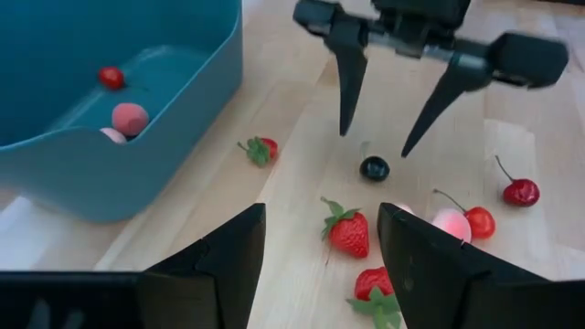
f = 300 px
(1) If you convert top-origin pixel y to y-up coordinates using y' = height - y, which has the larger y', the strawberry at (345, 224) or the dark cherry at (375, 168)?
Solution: the dark cherry
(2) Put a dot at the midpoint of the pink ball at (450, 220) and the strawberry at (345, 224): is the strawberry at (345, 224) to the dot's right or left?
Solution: left
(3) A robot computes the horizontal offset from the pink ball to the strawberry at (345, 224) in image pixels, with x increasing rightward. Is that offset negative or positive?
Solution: negative
